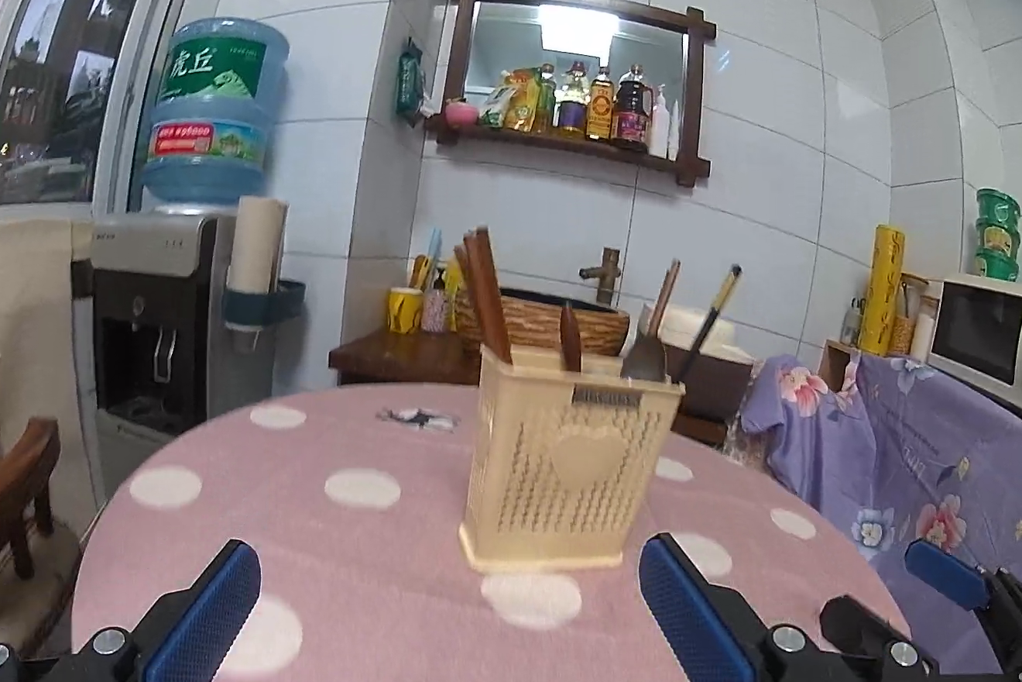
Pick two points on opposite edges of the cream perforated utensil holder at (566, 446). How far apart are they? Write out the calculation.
True span ≈ 16.6 cm
Edge pixels: (557, 569), (584, 357)
Span in the image = √((584 − 557)² + (569 − 357)²) = 214 px
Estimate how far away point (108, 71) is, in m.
0.637
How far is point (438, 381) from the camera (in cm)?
88.1
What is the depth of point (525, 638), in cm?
27.4
